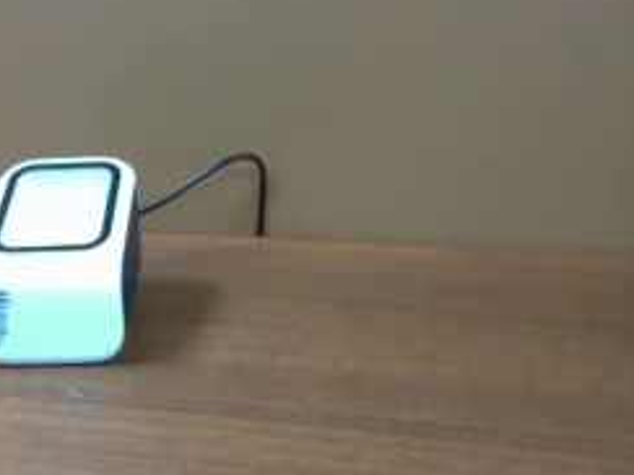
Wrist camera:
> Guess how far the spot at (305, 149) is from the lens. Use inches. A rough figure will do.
24 in, roughly.
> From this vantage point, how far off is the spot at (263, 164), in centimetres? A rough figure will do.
I'd estimate 63 cm.
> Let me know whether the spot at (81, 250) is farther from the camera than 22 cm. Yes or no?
Yes
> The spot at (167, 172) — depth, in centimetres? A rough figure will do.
64 cm, roughly.
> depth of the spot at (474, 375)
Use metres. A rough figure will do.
The spot at (474, 375) sits about 0.47 m away.
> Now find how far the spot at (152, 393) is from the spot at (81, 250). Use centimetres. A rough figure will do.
Approximately 9 cm.
